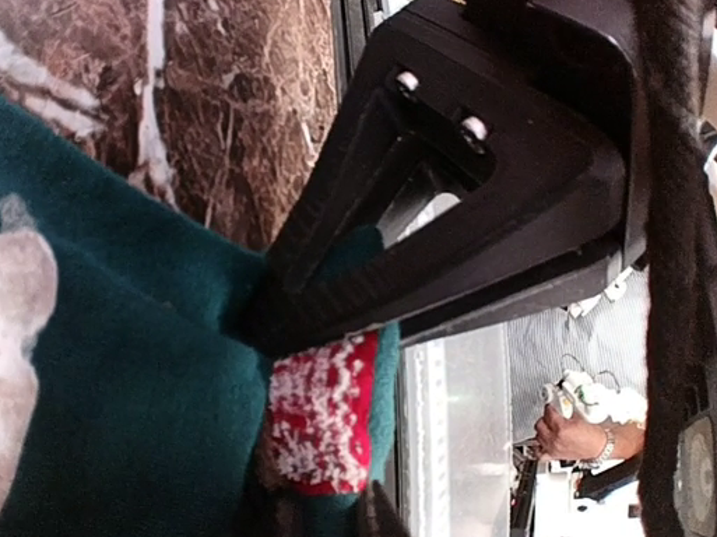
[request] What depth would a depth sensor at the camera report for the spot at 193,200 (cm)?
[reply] 10.1
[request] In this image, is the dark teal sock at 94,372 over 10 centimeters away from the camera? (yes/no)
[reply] no
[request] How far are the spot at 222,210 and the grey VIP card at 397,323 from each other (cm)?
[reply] no grey VIP card in this image
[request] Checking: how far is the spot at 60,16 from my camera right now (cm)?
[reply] 6.7
